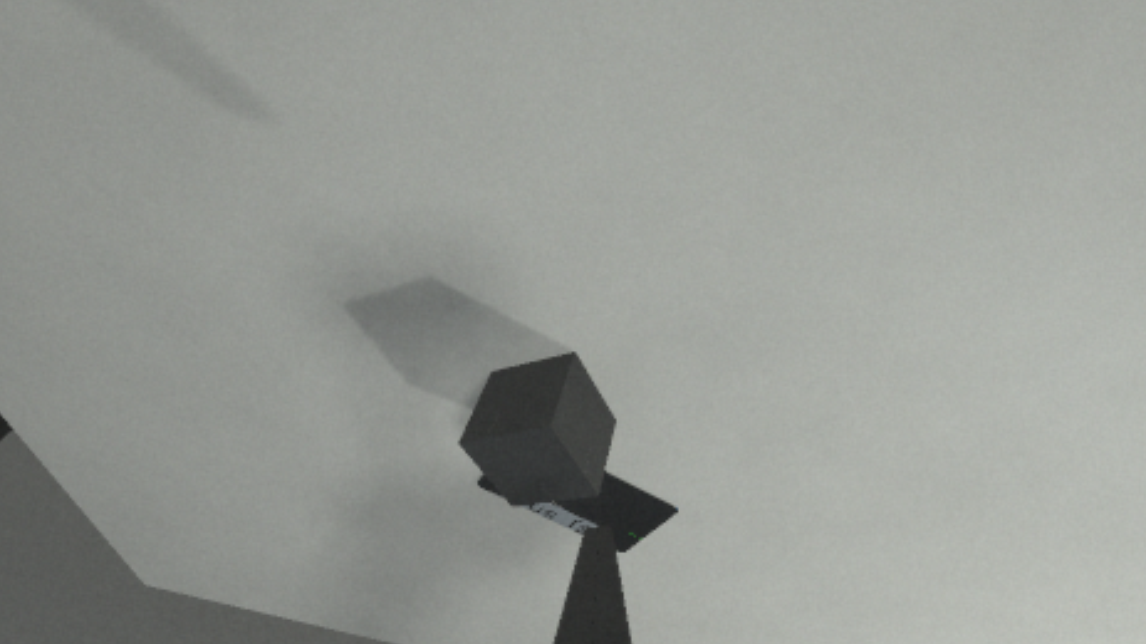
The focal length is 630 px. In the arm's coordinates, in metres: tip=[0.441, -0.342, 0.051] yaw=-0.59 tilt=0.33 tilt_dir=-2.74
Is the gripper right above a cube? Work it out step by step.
Cube: pixel (540, 432)
Where the gripper would land: (642, 339)
Error right in the picture ~ -0.030 m
Error up in the picture ~ -0.011 m
Picture right, in the arm's axes = (cos(yaw), sin(yaw)) = (cos(-0.59), sin(-0.59)) = (0.831, -0.556)
Picture up, in the arm's axes = (-sin(yaw), cos(yaw)) = (0.556, 0.831)
Move = error right * picture right + error up * picture up = -0.030 * (0.831, -0.556) + (-0.011) * (0.556, 0.831) = (-0.031, 0.008) m
Target = tip + move = (0.441, -0.342) + (-0.031, 0.008) = (0.410, -0.334) m
Length of the move = sqrt((-0.031)**2 + 0.008**2) = 0.032 m
Lined up (within 0.02 m)? 0.032 >= 0.02, so no
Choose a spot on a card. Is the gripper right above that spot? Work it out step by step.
Card: pixel (610, 509)
Where the gripper would land: (642, 339)
Error right in the picture ~ -0.017 m
Error up in the picture ~ -0.106 m
Picture right, in the arm's axes = (cos(yaw), sin(yaw)) = (cos(-0.59), sin(-0.59)) = (0.831, -0.556)
Picture up, in the arm's axes = (-sin(yaw), cos(yaw)) = (0.556, 0.831)
Move = error right * picture right + error up * picture up = -0.017 * (0.831, -0.556) + (-0.106) * (0.556, 0.831) = (-0.073, -0.079) m
Target = tip + move = (0.441, -0.342) + (-0.073, -0.079) = (0.368, -0.421) m
Length of the move = sqrt((-0.073)**2 + (-0.079)**2) = 0.108 m
Lined up (within 0.02 m)? 0.108 >= 0.02, so no
